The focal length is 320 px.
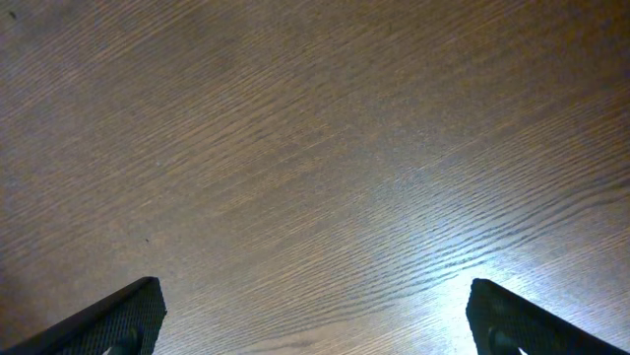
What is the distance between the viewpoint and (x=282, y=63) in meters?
0.23

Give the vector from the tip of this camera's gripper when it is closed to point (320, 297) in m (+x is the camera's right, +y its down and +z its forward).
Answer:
(0.007, 0.064, 0.166)

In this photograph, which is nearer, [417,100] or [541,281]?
[417,100]

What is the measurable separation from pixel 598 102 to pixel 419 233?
0.516ft

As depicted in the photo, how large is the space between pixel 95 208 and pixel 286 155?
15.7 cm

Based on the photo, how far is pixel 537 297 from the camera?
255mm

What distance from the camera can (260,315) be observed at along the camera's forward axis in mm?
264

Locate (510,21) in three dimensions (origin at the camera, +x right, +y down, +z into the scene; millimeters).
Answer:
(137, -107, 218)

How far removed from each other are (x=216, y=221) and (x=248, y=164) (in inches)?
2.09

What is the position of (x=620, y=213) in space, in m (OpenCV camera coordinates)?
(0.236, 0.028, 0.242)

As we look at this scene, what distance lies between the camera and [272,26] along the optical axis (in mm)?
222

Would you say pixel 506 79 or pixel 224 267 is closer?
pixel 506 79

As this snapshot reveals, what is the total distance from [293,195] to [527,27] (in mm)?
203

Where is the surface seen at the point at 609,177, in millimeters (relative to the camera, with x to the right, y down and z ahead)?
(223, 1, 237)

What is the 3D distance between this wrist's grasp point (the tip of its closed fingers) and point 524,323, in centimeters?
5.3

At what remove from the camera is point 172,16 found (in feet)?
0.73

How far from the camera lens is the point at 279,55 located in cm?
22.6

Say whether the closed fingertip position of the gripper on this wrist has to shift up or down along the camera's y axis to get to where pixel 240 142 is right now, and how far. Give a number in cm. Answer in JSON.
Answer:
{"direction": "up", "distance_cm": 6.0}

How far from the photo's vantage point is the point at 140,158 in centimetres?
24.1

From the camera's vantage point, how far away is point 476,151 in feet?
0.77

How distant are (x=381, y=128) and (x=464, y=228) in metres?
0.10

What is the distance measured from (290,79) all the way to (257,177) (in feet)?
0.25

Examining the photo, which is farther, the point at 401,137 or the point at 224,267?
the point at 224,267

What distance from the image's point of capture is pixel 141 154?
24.1cm

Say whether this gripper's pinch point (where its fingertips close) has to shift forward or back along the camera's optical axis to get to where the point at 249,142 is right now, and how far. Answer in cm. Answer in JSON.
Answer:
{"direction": "forward", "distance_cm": 14.3}
